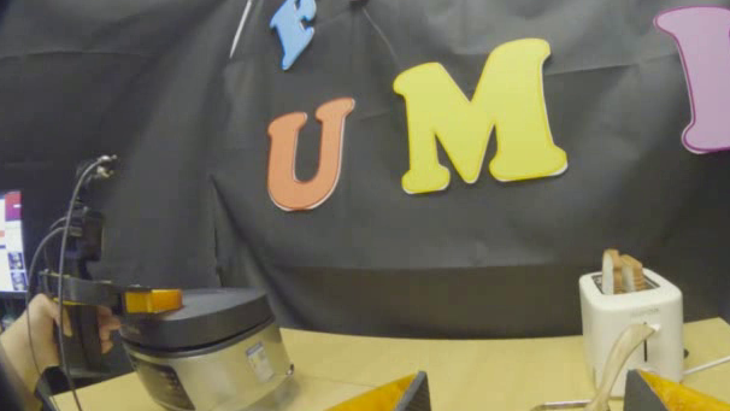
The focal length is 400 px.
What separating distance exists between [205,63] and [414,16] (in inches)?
34.79

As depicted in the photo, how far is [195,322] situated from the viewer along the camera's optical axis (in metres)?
0.447

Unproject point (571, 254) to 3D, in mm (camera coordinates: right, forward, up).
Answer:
(360, 623, -97)

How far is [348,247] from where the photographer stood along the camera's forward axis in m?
0.937

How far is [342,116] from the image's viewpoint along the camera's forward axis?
3.271ft

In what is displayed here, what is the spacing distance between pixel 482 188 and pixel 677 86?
423 mm

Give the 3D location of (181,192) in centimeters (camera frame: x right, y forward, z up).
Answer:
(-66.5, 128.6, 6.4)

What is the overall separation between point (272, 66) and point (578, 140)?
1.019 meters

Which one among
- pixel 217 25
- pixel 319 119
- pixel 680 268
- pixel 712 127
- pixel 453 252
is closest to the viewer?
pixel 712 127

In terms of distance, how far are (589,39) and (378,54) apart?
20.24 inches

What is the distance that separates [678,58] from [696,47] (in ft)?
0.144

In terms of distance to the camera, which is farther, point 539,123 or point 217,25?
point 217,25

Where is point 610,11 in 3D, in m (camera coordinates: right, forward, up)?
(0.419, 0.572, 0.444)

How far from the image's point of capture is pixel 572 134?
0.616 metres

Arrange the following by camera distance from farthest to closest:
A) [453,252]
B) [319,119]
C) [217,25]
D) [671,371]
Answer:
[217,25], [319,119], [453,252], [671,371]

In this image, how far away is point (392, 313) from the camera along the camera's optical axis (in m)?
0.875

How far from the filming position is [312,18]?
1.151 metres

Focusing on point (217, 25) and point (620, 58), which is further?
point (217, 25)

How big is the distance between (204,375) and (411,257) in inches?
20.54

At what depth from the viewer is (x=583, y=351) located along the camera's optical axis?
556 millimetres

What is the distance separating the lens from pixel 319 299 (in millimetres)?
1008

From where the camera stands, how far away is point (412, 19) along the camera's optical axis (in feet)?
2.888

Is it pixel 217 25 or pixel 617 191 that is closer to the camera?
pixel 617 191
